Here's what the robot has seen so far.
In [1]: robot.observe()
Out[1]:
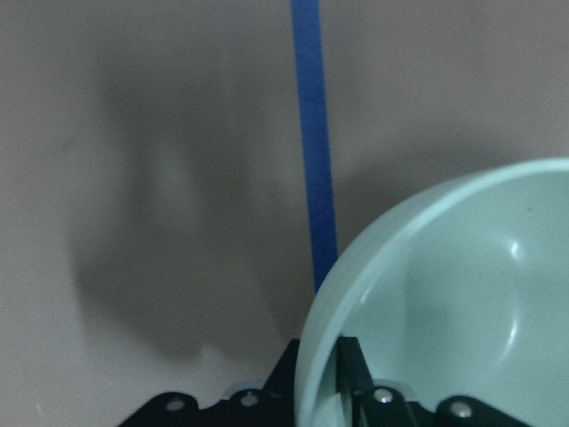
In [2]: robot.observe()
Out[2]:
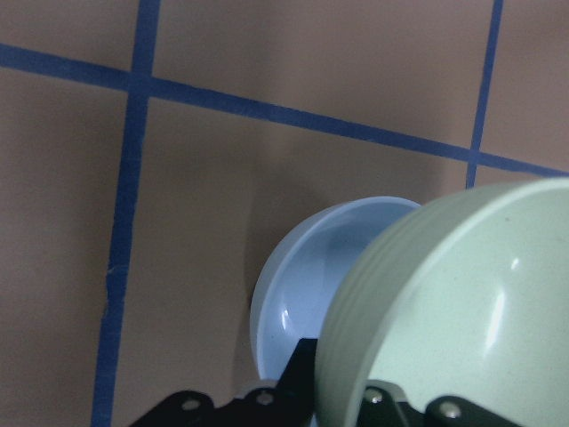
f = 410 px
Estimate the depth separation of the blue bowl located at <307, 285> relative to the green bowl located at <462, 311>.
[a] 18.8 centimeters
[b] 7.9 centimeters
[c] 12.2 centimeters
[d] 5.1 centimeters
[b]
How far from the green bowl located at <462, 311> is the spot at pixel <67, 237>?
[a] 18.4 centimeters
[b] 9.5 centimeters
[a]
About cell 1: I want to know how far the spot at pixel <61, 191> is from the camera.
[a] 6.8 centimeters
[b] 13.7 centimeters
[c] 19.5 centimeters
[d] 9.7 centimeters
[b]
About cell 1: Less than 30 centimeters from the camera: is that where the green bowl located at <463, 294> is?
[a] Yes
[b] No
[a]
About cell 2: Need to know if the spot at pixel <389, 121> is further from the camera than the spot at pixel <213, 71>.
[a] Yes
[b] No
[a]
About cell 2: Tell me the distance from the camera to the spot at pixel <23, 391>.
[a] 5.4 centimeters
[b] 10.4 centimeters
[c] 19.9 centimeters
[c]
